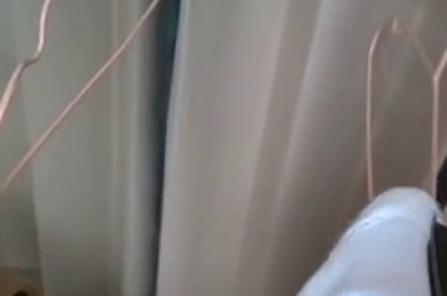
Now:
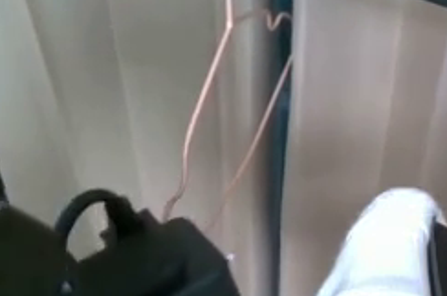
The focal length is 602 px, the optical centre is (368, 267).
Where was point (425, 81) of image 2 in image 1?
[312, 3]
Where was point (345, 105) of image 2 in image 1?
[235, 20]
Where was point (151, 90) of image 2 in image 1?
out of view
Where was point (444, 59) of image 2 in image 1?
out of view
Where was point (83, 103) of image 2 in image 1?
out of view
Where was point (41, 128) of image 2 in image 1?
out of view
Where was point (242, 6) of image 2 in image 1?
out of view
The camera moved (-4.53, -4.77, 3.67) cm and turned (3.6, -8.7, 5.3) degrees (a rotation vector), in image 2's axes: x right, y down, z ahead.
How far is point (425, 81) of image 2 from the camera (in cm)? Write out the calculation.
In image 1: (312, 3)
Lens distortion: small
Without the rotation = (312, 3) rotated by (-3.6, 8.7, -5.3) degrees = (382, 50)
Shift in x = 382 - 425 = -43 px
Pixels from centre = 382 - 368 = 14 px
Depth = (focal length * move right - pixels from centre * move ahead) / shift = (602 * (-4.53) - 14 * 3.67) / (-43) = (-2727.06 - 51.38) / (-43) = -2778.44 / (-43) = 64.6 cm
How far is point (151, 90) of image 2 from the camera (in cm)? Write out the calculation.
In image 1: out of view, so can't triangulate
Depth: about 82.1 cm
